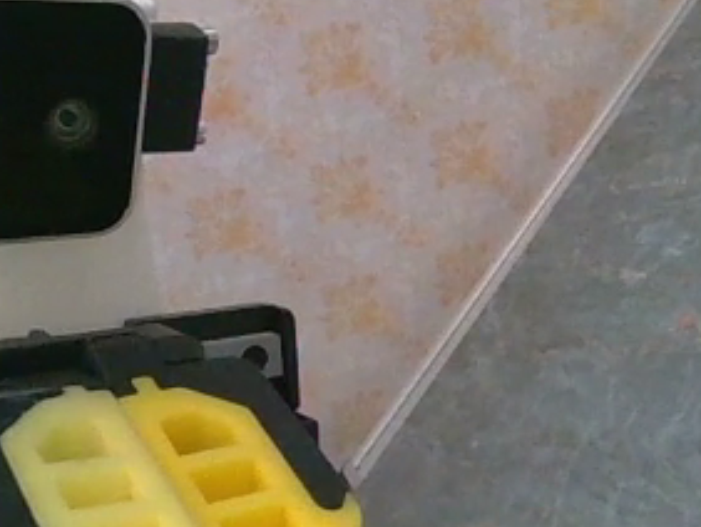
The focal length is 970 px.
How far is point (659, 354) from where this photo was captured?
0.504 meters

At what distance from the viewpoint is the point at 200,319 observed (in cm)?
19.3

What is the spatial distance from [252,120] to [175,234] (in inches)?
3.87

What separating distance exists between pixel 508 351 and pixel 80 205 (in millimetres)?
472

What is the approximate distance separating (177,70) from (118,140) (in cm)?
1.6

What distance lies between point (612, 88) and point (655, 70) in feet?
0.357

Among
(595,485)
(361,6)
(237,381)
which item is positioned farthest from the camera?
(361,6)

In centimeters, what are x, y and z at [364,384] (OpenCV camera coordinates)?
(1.0, 9.4, 76.5)

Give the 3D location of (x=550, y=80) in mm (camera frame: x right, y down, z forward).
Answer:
(150, -137, 741)

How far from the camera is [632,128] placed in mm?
633

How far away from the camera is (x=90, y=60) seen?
155mm

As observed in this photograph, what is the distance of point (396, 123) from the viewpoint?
2.348 feet

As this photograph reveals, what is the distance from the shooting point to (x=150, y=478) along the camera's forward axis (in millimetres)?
131

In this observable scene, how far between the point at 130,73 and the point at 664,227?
0.447 metres

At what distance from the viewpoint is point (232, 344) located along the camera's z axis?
0.646 feet

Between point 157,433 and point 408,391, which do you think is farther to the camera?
point 408,391

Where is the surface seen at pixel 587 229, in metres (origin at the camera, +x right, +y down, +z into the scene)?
(0.146, -0.021, 0.612)

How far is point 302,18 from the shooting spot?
0.676 m

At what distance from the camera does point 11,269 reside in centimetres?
17.0

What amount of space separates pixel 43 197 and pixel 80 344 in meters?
0.026

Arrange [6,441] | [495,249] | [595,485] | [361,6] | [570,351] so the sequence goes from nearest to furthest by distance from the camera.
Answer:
[6,441]
[595,485]
[570,351]
[361,6]
[495,249]

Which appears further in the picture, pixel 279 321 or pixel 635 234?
pixel 635 234
